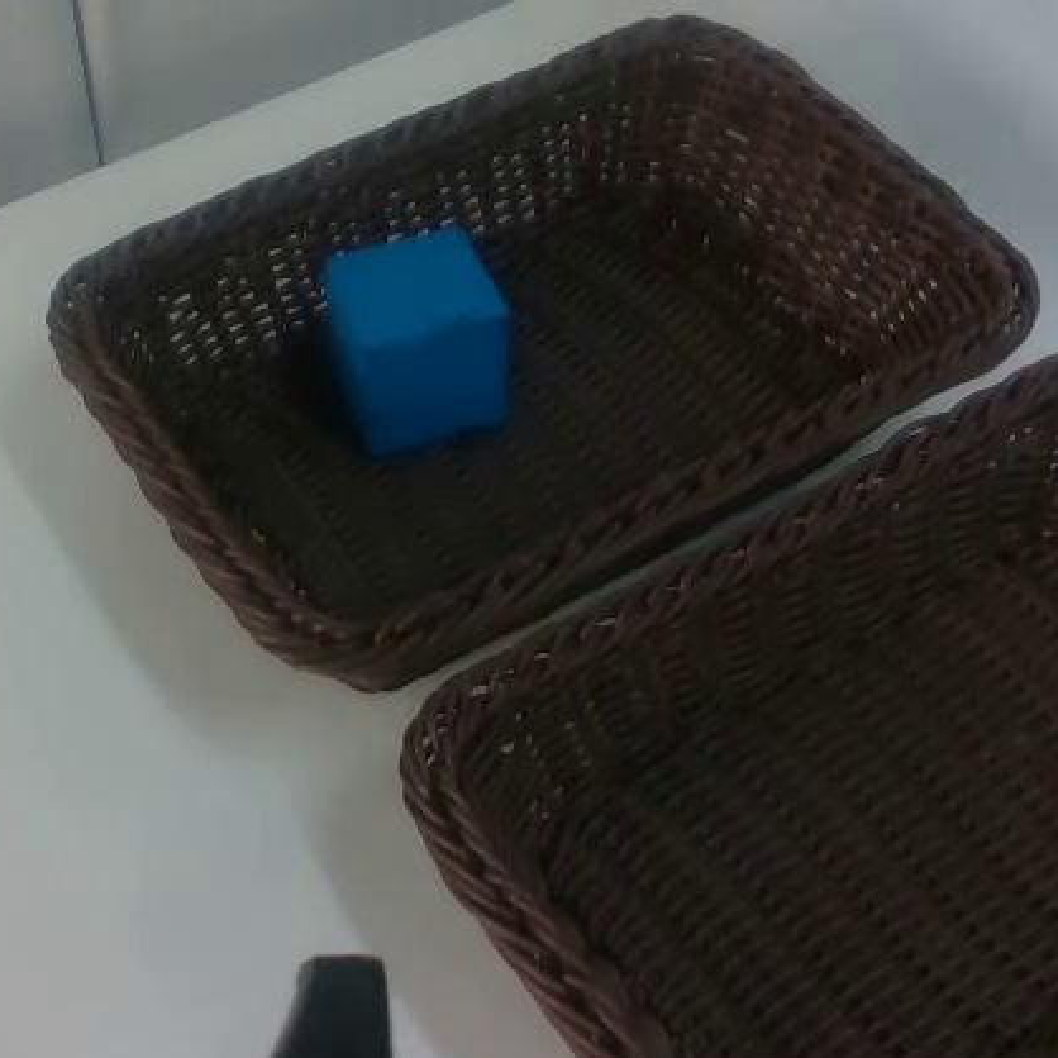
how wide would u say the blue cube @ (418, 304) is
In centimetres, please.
6.0 cm wide.
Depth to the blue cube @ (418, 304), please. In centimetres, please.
The blue cube @ (418, 304) sits about 51.0 cm away.
